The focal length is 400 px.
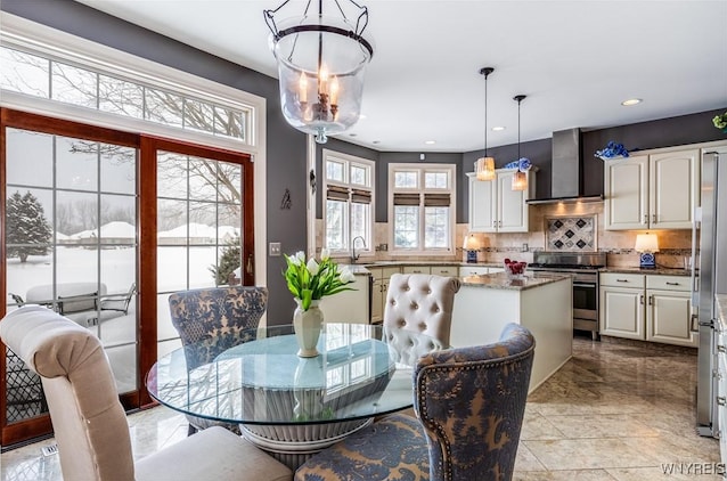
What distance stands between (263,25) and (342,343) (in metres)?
2.24

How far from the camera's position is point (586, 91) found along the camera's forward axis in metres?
4.00

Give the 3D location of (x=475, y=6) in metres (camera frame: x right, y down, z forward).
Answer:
(0.72, -1.51, 2.54)

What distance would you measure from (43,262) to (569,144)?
19.0 feet

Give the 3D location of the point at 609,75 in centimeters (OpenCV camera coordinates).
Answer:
(224, -150, 360)

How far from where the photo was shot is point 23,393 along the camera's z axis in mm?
2388

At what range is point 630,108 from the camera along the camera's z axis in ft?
14.8

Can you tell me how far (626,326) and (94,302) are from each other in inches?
210

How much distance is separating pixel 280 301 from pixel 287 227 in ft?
2.28

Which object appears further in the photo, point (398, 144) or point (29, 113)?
point (398, 144)

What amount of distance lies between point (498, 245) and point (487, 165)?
2901 mm

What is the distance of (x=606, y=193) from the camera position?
5047 millimetres

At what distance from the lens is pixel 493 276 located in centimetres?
389

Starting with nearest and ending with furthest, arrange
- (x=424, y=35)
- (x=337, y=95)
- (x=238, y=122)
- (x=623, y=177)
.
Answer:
(x=337, y=95) → (x=424, y=35) → (x=238, y=122) → (x=623, y=177)

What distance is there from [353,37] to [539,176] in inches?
197

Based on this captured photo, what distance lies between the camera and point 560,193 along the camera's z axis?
5457 mm

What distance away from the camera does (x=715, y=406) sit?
2469mm

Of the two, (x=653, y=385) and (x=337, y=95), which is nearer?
(x=337, y=95)

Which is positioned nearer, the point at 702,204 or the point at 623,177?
the point at 702,204

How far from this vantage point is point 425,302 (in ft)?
8.21

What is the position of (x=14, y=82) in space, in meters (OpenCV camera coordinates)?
(-2.01, -0.91, 2.27)

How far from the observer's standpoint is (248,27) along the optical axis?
2.80m

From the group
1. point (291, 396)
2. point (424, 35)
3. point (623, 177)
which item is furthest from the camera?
point (623, 177)
